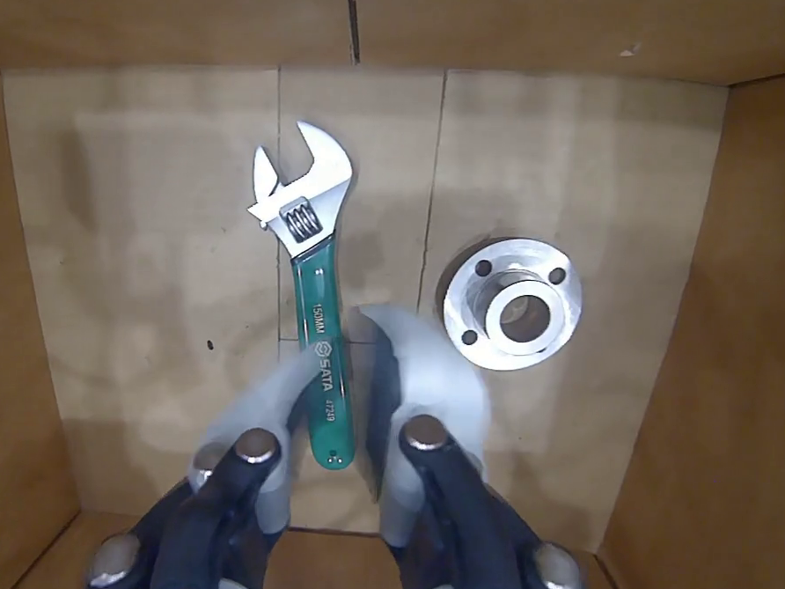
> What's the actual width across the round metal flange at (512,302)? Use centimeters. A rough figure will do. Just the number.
6
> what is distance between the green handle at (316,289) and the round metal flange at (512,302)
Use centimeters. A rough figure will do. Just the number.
8
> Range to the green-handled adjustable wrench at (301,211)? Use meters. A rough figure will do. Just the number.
0.17
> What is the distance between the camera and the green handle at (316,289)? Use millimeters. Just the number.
179
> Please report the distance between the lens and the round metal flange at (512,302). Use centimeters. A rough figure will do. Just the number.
18
